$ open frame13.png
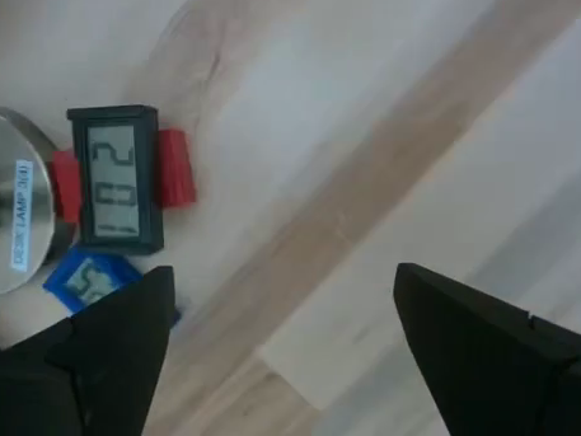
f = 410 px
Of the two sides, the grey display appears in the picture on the left.
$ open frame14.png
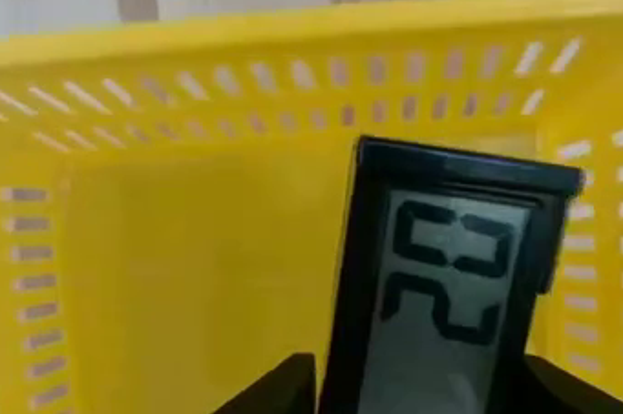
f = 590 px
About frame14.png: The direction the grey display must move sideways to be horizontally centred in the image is left.
